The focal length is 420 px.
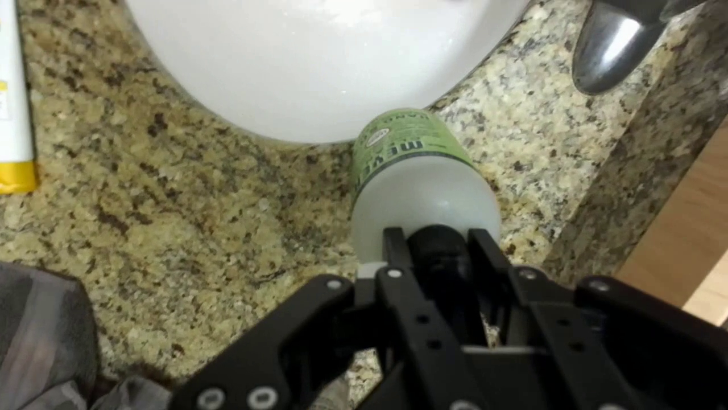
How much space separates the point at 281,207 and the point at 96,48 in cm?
18.5

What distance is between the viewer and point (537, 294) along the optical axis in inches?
4.59

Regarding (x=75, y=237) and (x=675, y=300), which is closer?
(x=675, y=300)

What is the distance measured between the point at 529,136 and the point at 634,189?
8.1 centimetres

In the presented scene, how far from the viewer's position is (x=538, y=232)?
0.353m

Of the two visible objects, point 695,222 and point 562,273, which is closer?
point 695,222

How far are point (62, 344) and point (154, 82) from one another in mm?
257

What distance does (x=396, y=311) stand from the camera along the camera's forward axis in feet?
0.330

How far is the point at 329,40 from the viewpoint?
0.314 meters

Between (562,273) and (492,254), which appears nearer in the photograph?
(492,254)

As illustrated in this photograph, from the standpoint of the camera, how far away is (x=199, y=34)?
316 mm

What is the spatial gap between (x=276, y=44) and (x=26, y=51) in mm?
194

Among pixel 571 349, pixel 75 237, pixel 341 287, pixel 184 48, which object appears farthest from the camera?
pixel 75 237

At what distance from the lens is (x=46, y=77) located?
1.078 ft

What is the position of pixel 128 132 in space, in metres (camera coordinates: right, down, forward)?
(-0.193, -0.061, 0.341)

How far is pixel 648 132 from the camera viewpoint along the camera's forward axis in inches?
11.74

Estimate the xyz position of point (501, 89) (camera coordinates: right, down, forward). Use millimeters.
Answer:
(104, -90, 317)

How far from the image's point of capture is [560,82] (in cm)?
31.5

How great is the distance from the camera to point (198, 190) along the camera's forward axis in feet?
1.163

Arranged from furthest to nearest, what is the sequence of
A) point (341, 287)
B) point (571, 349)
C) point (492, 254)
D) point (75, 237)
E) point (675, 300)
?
point (75, 237)
point (675, 300)
point (492, 254)
point (341, 287)
point (571, 349)

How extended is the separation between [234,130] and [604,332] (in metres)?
0.296

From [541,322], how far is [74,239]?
0.408 metres

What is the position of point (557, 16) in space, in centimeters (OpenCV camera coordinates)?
(13.9, -13.8, 30.0)
